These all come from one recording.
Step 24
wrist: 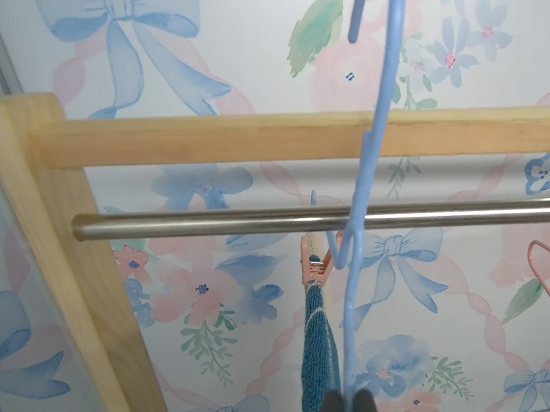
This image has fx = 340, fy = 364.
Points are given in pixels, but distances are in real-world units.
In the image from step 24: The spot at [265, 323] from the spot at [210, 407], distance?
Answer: Roughly 0.184m.
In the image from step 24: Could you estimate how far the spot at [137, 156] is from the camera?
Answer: Roughly 0.133m.
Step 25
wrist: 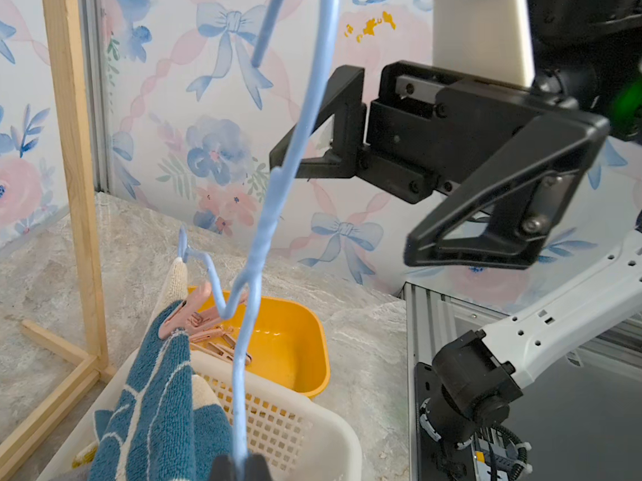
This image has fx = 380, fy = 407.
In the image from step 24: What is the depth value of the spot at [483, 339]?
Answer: Roughly 0.508m.
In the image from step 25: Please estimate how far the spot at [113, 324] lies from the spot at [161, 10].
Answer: Roughly 0.533m.
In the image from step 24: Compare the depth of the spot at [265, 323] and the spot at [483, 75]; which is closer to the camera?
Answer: The spot at [483, 75].
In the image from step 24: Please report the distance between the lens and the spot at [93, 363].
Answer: Roughly 0.169m.
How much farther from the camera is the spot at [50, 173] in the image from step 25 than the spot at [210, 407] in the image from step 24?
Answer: 0.091m.
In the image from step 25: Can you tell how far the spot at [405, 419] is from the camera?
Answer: Roughly 0.577m.
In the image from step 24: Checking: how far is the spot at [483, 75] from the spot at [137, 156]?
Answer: Roughly 0.391m.
